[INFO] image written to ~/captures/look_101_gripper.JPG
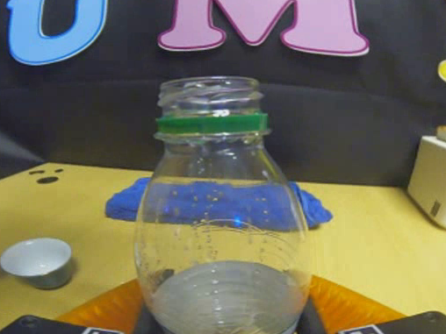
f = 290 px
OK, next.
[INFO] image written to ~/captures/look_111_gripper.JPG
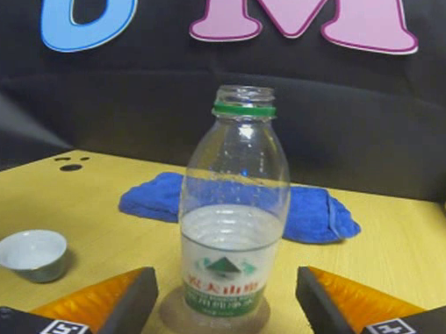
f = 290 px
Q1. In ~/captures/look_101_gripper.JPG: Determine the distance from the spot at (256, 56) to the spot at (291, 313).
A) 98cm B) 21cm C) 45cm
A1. C) 45cm

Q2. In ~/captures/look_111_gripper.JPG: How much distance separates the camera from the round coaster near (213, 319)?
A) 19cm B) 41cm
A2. A) 19cm

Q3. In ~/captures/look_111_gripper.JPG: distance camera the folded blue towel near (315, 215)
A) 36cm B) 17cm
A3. A) 36cm

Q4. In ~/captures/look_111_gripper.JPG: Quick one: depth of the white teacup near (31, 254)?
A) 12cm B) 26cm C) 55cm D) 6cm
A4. B) 26cm

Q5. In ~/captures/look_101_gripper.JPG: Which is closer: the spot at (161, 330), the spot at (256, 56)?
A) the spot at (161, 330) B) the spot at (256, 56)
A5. A) the spot at (161, 330)

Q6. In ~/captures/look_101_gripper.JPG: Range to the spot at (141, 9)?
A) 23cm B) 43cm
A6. B) 43cm

